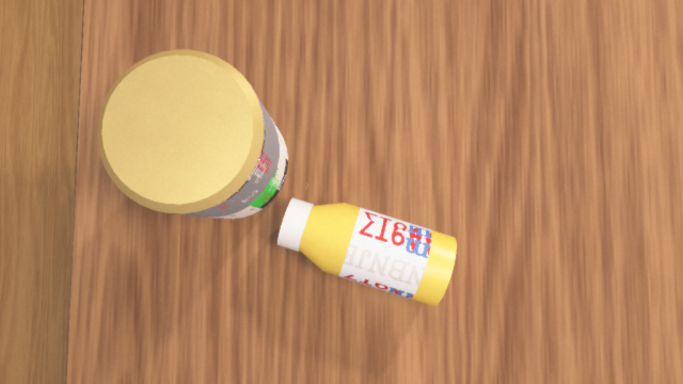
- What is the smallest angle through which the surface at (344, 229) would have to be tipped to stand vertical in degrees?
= 74
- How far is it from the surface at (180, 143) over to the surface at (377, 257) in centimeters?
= 12.4
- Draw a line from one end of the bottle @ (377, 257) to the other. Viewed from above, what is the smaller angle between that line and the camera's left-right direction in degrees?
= 17
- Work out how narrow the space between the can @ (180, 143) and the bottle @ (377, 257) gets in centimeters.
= 1.2
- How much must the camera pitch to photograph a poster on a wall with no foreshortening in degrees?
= 86
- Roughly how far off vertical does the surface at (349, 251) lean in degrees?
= 77
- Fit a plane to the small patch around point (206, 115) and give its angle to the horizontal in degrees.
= 0
